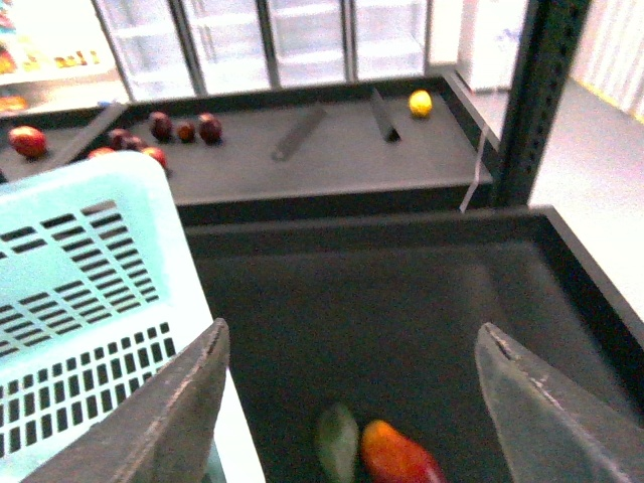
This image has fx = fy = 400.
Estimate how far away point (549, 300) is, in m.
0.68
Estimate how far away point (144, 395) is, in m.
0.07
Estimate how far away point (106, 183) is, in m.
0.30
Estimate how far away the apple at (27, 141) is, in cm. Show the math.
Physical size ≈ 10.3 cm
Edges: (27, 126), (27, 156)
Size in pixels = 156 − 126 = 30 px
Depth = focal length × physical size / size in pixels = 400 × 10.3 / 30 = 137.3 cm
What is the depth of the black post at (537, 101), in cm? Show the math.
Physical size ≈ 7.6 cm
Edges: (510, 94), (557, 107)
Size in pixels = √((557 − 510)² + (107 − 94)²) = 49 px
Depth = focal length × physical size / size in pixels = 400 × 7.6 / 49 = 62.0 cm
